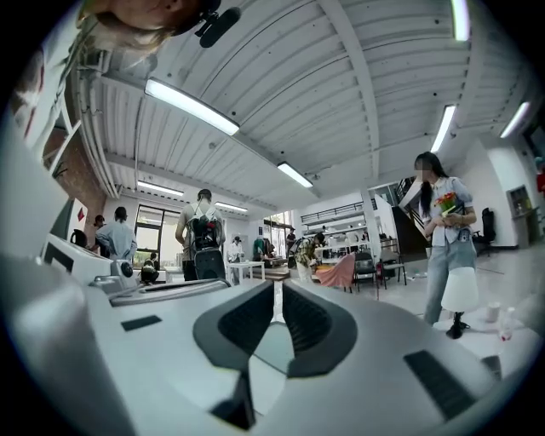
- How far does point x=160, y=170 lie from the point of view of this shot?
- 2482 mm.
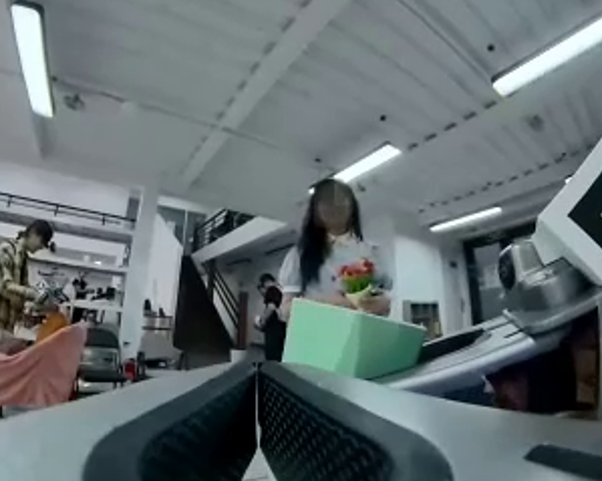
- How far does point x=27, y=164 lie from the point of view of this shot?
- 2947 mm.
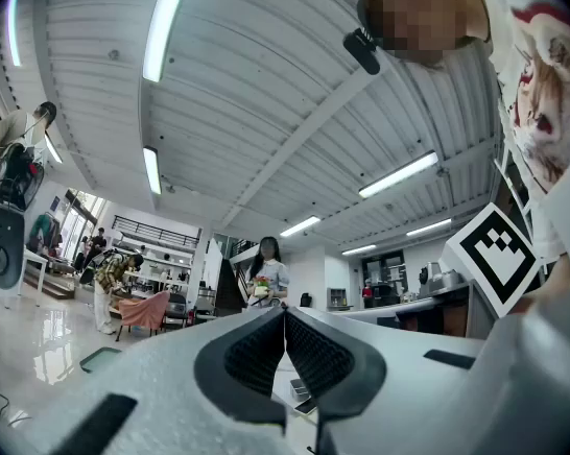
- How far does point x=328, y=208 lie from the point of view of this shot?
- 3636 mm.
